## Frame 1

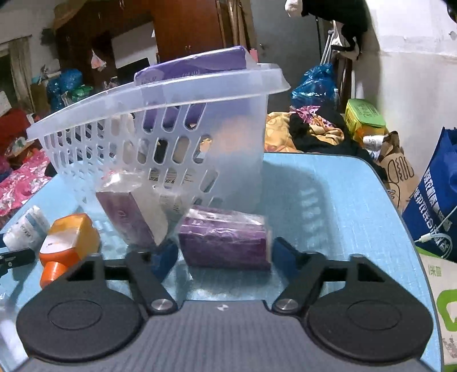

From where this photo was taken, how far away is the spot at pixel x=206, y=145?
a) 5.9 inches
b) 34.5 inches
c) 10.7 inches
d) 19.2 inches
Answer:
a) 5.9 inches
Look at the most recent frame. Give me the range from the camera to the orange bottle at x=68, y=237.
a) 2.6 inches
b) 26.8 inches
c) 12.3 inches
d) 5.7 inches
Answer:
d) 5.7 inches
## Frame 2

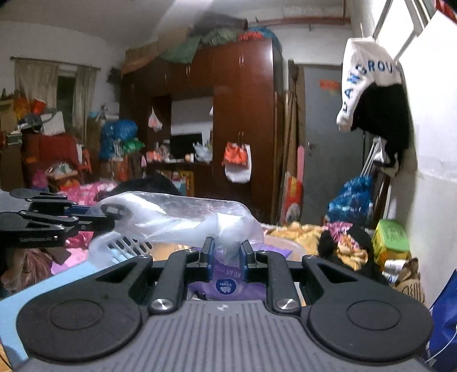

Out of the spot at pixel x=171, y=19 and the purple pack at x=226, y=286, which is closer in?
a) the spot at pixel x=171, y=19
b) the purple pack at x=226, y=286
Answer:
b) the purple pack at x=226, y=286
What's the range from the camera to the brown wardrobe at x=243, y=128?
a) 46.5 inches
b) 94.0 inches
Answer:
b) 94.0 inches
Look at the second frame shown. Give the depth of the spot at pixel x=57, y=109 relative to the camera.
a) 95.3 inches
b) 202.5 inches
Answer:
a) 95.3 inches
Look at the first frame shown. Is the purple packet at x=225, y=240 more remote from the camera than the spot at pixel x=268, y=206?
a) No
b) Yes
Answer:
a) No
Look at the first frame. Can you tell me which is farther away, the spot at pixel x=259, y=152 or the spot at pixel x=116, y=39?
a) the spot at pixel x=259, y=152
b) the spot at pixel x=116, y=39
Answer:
b) the spot at pixel x=116, y=39
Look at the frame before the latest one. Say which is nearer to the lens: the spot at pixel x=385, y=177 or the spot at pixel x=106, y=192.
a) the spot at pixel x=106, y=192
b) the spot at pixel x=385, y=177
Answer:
a) the spot at pixel x=106, y=192
